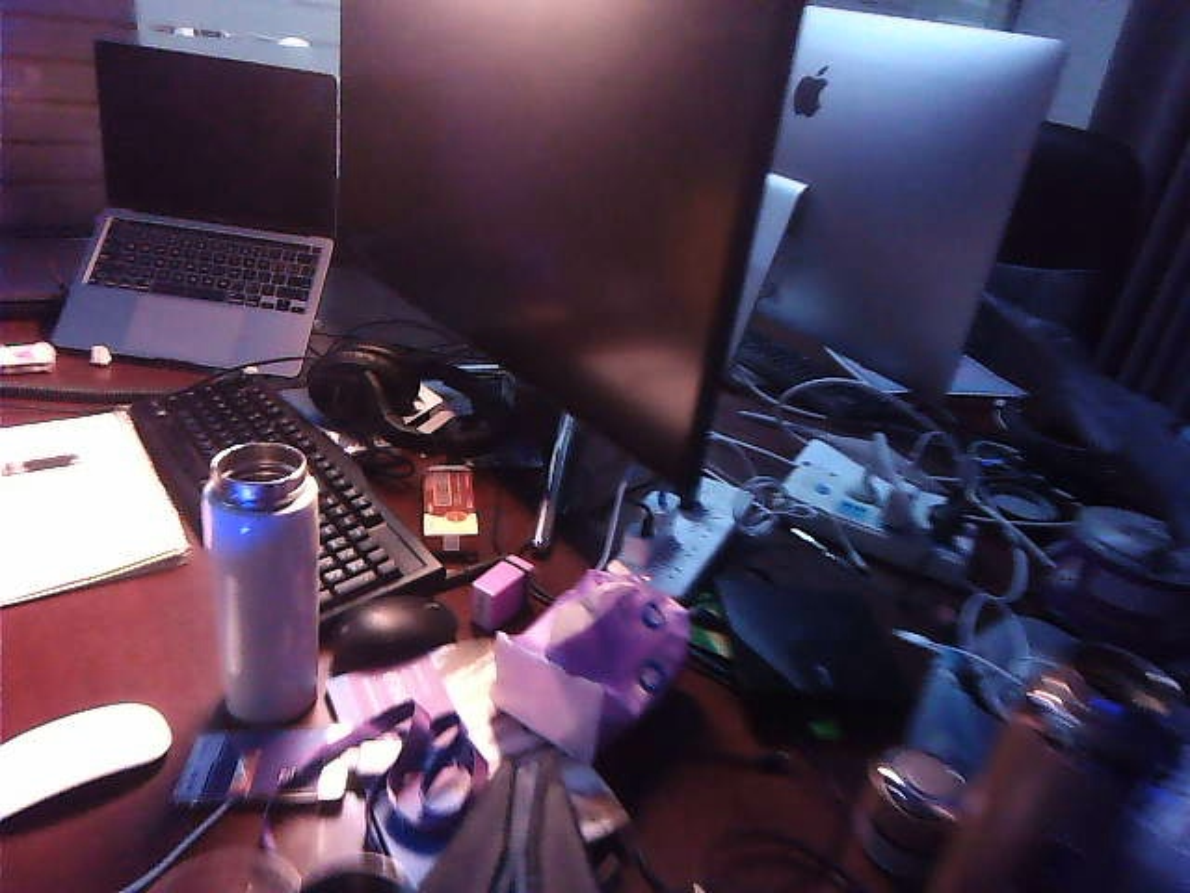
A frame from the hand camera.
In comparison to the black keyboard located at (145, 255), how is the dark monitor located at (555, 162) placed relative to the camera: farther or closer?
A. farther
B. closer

B

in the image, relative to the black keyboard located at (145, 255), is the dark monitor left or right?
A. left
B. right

B

